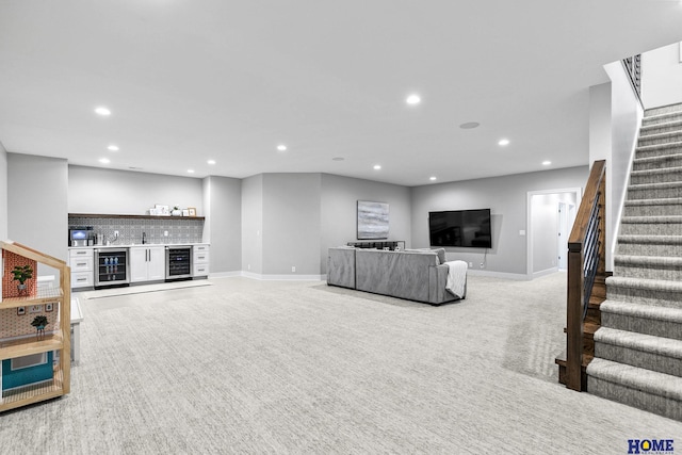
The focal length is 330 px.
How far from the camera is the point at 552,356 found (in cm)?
302

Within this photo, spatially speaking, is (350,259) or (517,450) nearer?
(517,450)

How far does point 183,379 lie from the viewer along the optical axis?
262 cm

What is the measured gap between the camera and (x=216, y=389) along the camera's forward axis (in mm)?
2453

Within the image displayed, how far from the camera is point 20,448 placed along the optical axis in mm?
1804

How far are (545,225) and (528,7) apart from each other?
7.73 metres

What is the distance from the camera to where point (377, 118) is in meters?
4.26

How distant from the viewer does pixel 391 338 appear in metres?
3.57

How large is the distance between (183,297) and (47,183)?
3.29 meters

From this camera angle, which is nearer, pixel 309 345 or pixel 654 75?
pixel 309 345

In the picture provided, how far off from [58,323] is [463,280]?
16.8 ft

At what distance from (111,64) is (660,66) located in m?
7.19

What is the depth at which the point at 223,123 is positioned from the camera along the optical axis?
14.2ft

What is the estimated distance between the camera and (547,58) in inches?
108

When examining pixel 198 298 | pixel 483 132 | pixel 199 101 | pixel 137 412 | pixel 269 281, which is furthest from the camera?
pixel 269 281

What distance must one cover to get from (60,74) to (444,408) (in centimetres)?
410

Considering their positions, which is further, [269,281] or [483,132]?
[269,281]

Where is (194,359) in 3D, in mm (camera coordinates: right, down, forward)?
(-1329, 1198, 3025)

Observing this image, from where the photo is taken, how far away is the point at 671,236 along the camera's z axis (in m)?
2.82

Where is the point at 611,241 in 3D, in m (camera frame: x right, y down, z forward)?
(2.44, 0.13, 3.01)

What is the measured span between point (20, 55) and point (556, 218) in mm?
10844

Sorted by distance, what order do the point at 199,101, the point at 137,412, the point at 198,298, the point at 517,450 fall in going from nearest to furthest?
1. the point at 517,450
2. the point at 137,412
3. the point at 199,101
4. the point at 198,298

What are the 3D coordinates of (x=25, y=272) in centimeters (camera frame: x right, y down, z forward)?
(-224, 32, 237)
